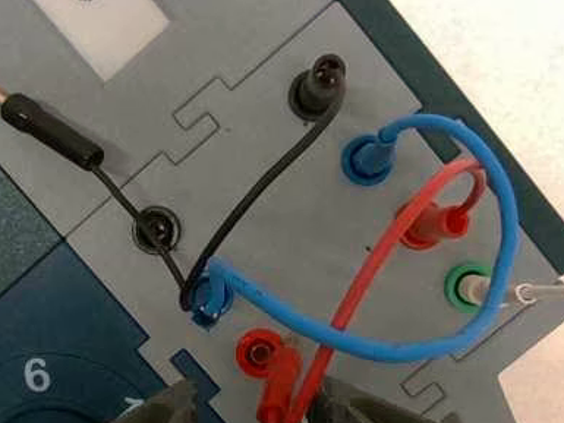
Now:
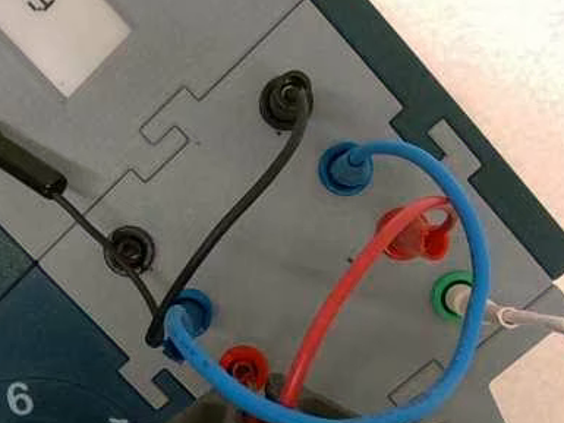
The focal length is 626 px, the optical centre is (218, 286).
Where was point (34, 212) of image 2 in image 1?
[66, 189]
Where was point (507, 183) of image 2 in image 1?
[518, 182]
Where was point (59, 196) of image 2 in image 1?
[96, 168]
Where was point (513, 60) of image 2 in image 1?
[514, 87]
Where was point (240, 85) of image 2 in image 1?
[271, 77]
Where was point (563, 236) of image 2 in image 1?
out of view
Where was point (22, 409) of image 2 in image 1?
[39, 385]
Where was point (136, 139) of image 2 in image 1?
[170, 124]
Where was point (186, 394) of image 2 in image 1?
[202, 373]
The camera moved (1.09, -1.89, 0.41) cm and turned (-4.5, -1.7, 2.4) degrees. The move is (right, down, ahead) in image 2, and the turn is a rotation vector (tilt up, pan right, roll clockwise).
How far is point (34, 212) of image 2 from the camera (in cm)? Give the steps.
Match in image 1: (66, 189)
Lens distortion: small
Without the rotation = (66, 189) rotated by (4.5, 1.7, -2.4) degrees = (78, 145)
Shift in y = 145 - 212 = -67 px
Pixels from centre = 145 - 286 = -141 px
Depth = (focal length * move down - pixels from centre * move ahead) / shift = (626 * (-1.89) - (-141) * 0.41) / (-67) = (-1183.14 - (-57.81)) / (-67) = -1125.33 / (-67) = 16.8 cm
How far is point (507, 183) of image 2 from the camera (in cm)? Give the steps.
Match in image 1: (518, 182)
Lens distortion: small
Without the rotation = (518, 182) rotated by (4.5, 1.7, -2.4) degrees = (541, 115)
Shift in y = 115 - 183 = -68 px
Pixels from centre = 115 - 286 = -171 px
Depth = (focal length * move down - pixels from centre * move ahead) / shift = (626 * (-1.89) - (-171) * 0.41) / (-68) = (-1183.14 - (-70.11)) / (-68) = -1113.03 / (-68) = 16.4 cm
